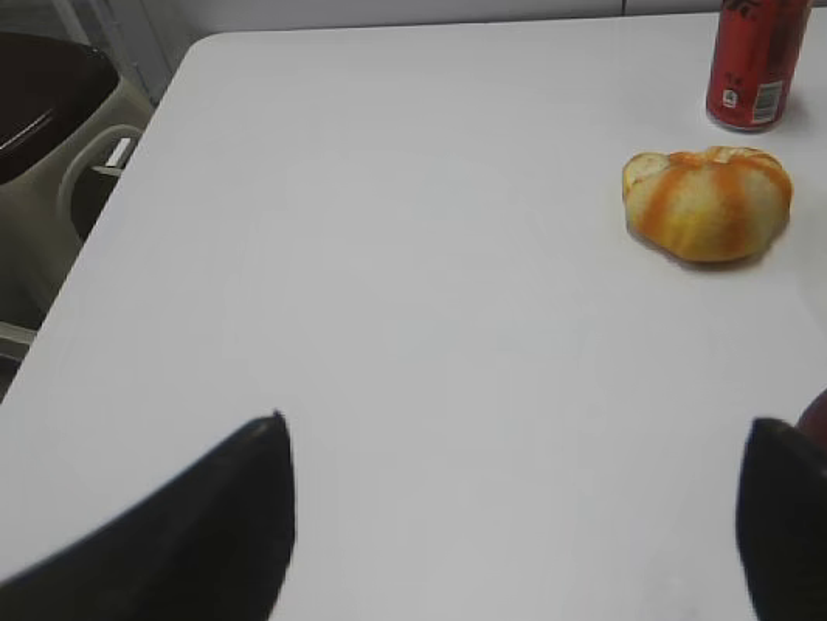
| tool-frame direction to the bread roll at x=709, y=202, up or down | down |
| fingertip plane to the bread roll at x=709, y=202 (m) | 0.333 |
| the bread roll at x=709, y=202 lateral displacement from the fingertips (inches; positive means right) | 4.7 |
